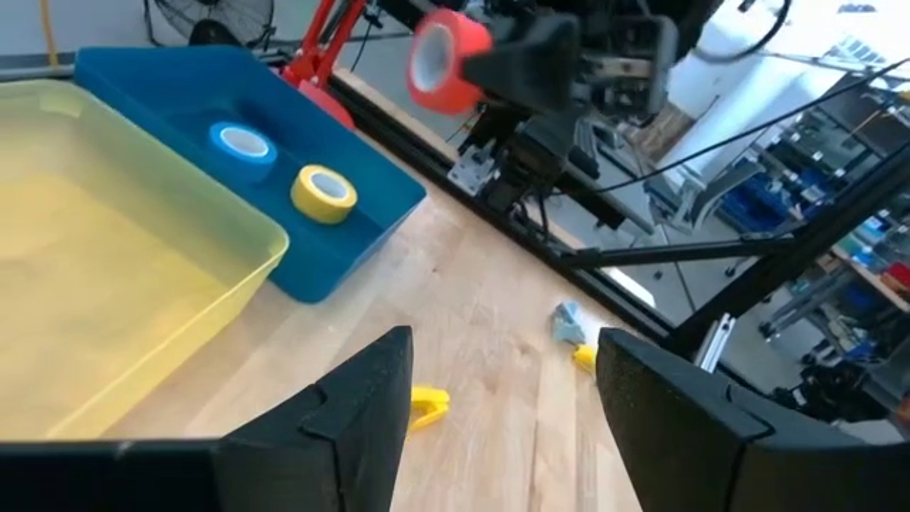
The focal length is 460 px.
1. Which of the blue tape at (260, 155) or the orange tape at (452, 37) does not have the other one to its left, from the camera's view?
the blue tape
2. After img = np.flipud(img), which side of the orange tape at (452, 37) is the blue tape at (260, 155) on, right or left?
left
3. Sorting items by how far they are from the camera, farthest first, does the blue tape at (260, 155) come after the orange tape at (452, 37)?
no
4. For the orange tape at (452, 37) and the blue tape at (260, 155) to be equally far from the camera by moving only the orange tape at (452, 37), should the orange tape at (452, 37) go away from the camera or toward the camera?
away from the camera
